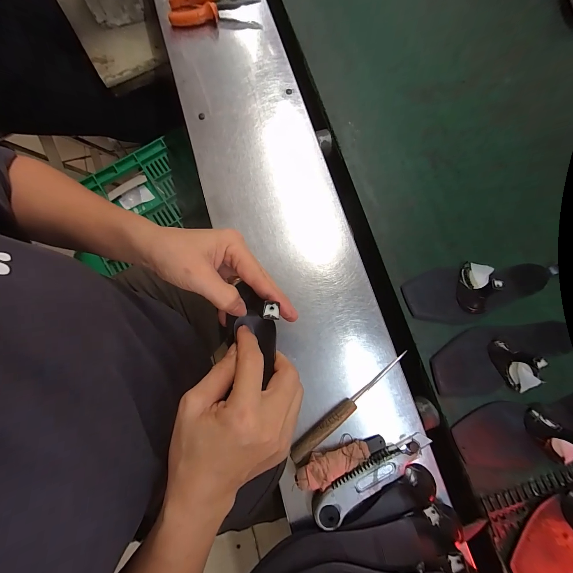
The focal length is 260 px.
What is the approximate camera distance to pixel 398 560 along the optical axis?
0.293 metres

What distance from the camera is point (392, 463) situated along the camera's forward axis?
0.313m

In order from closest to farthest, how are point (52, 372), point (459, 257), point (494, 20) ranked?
point (52, 372) < point (459, 257) < point (494, 20)

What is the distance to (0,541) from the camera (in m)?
0.135

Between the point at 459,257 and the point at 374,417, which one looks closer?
the point at 374,417

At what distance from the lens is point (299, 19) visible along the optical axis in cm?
64.4

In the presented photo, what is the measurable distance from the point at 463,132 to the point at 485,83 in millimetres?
125

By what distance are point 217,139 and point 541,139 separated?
569 mm

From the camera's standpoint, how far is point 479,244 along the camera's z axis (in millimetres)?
416

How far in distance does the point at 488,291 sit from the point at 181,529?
43.5 centimetres

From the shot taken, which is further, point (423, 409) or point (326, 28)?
point (326, 28)

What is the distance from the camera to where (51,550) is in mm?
150

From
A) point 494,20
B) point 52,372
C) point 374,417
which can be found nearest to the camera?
point 52,372

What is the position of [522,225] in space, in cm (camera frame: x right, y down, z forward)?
(38.5, -9.9, 42.7)

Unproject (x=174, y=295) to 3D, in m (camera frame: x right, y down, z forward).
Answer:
(-0.189, 0.015, 0.442)

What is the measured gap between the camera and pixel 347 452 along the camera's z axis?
31.8cm

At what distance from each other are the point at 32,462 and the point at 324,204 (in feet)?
1.282

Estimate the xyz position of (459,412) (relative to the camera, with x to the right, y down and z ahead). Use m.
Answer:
(0.238, 0.174, 0.360)

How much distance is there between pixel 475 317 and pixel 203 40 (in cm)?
64.9

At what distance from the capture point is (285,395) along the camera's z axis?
20.3 centimetres

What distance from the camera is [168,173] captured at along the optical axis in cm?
65.3

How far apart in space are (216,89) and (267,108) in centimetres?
9.2

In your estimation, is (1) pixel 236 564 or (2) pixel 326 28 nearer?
(2) pixel 326 28
